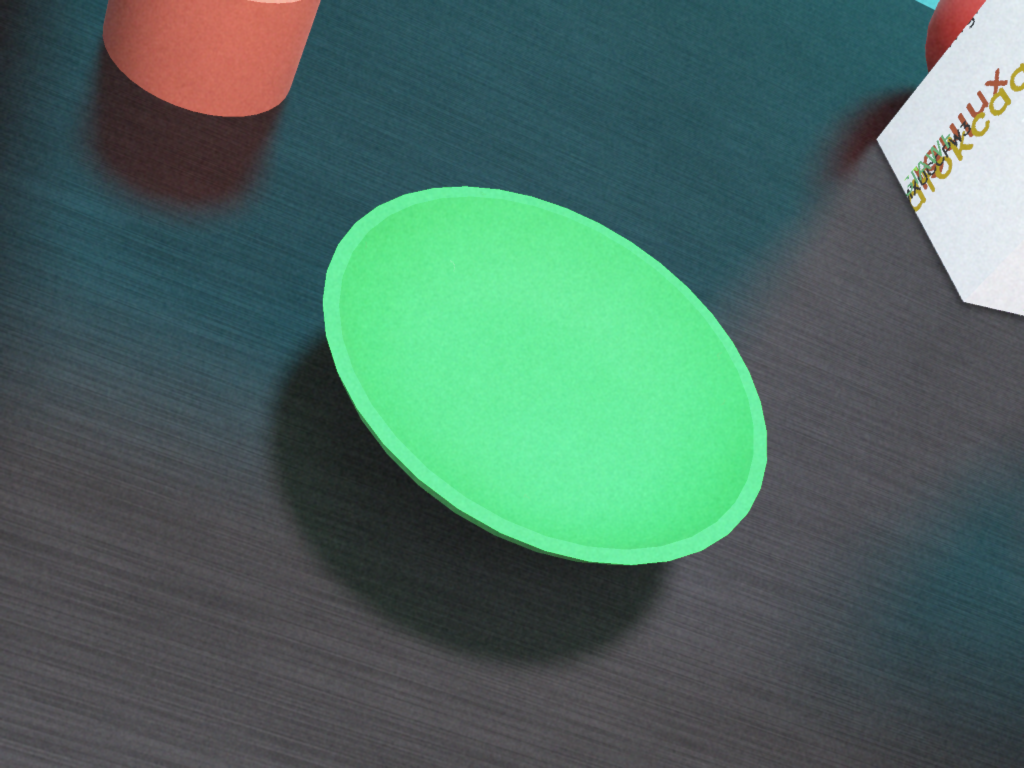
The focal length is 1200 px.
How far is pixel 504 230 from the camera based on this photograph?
0.257 m

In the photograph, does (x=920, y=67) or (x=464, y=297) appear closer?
(x=464, y=297)

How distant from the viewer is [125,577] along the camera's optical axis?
18.5 cm

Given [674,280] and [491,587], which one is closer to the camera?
[491,587]

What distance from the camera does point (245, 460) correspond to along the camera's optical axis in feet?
0.682

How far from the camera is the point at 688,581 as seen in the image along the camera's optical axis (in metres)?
0.232

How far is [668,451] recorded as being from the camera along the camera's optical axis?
245 mm

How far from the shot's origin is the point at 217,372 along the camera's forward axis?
0.715 feet

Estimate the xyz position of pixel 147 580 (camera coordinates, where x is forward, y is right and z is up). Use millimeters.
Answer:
(186, -57, -31)

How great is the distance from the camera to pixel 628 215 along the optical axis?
0.305 metres

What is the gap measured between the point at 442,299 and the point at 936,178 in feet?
0.622

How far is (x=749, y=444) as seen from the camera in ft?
0.779

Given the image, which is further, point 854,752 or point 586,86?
point 586,86

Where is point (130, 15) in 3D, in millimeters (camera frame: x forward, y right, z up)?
(252, -80, 78)

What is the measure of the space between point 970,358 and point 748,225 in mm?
72

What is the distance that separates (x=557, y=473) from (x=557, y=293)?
4.8 cm

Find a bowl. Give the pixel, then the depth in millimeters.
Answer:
(544, 376), 247 millimeters

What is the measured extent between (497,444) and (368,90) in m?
0.111
